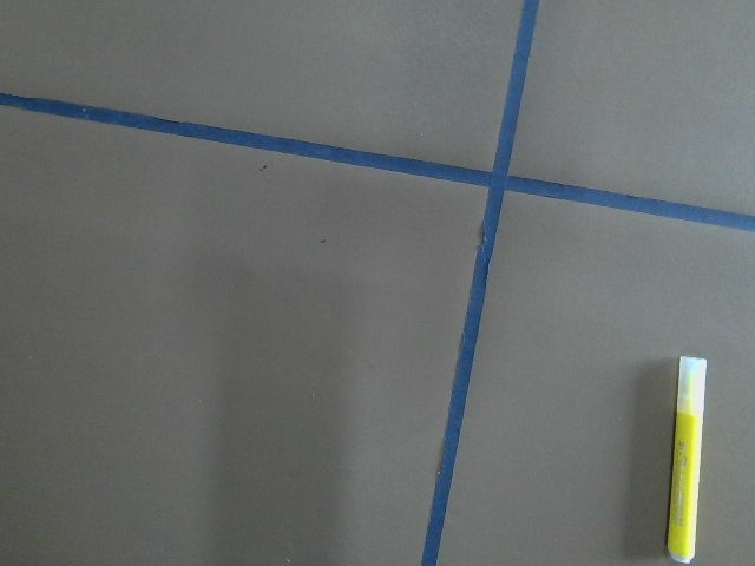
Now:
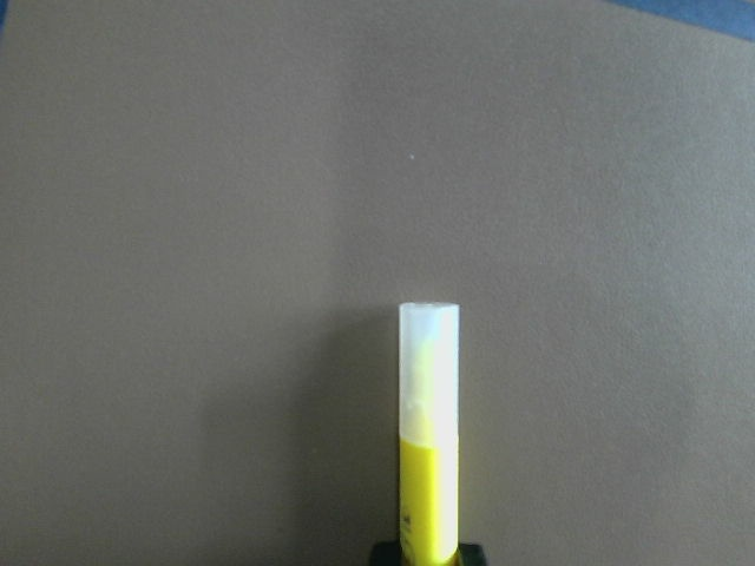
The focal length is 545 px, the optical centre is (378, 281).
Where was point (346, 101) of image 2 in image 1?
[624, 274]
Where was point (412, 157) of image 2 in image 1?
[652, 295]
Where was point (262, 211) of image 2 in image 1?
[591, 320]
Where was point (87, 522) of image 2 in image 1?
[523, 449]
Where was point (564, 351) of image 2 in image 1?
[723, 375]
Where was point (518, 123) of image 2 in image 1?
[697, 278]
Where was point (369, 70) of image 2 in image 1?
[633, 260]
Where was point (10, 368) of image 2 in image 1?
[492, 386]
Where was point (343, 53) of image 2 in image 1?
[622, 254]
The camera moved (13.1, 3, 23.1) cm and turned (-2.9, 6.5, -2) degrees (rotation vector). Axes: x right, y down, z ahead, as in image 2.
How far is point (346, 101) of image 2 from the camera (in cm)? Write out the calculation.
In image 1: (624, 274)
Lens distortion: small
With the camera's turn undone = (624, 274) rotated by (2.9, -6.5, 2) degrees = (554, 254)
Disparity in x = 554 - 346 = 208 px
Pixels from centre = 554 - 378 = 176 px
Depth = (focal length * move right - pixels from centre * move ahead) / disparity = (545 * 13.1 - 176 * 23.1) / 208 = (7139.5 - 4065.6) / 208 = 3073.9 / 208 = 14.8 cm
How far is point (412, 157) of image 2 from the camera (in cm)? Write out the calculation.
In image 1: (652, 295)
Lens distortion: small
With the camera's turn undone = (652, 295) rotated by (2.9, -6.5, 2) degrees = (578, 275)
Disparity in x = 578 - 412 = 166 px
Pixels from centre = 578 - 378 = 200 px
Depth = (focal length * move right - pixels from centre * move ahead) / disparity = (545 * 13.1 - 200 * 23.1) / 166 = (7139.5 - 4620) / 166 = 2519.5 / 166 = 15.2 cm
